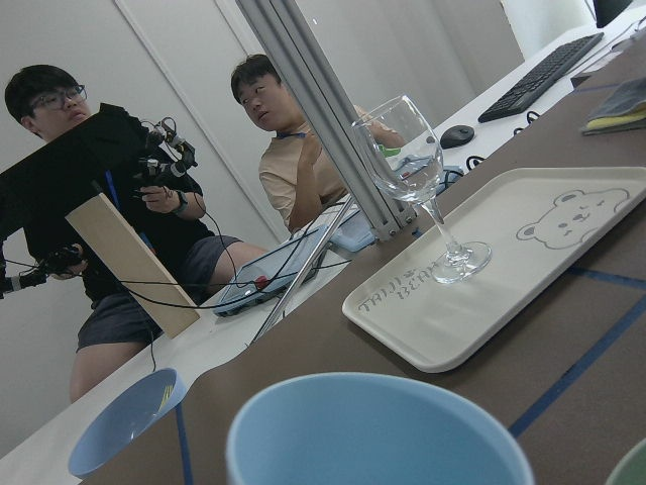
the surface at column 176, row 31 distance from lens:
2316 millimeters.
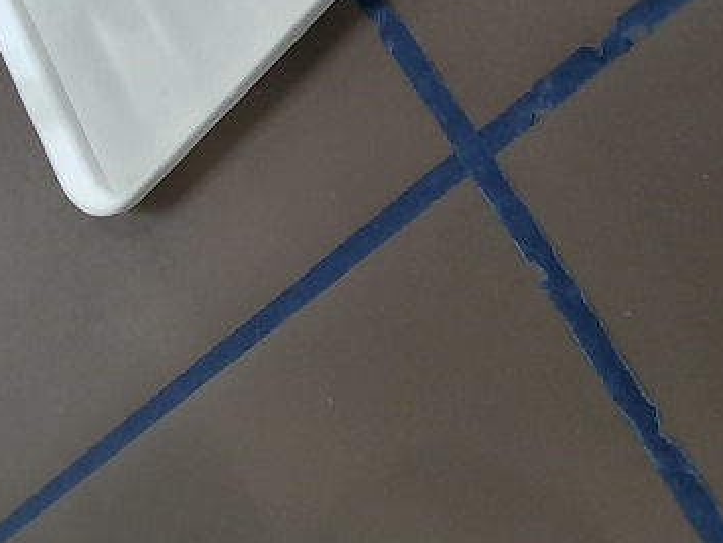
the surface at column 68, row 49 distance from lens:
423 millimeters.
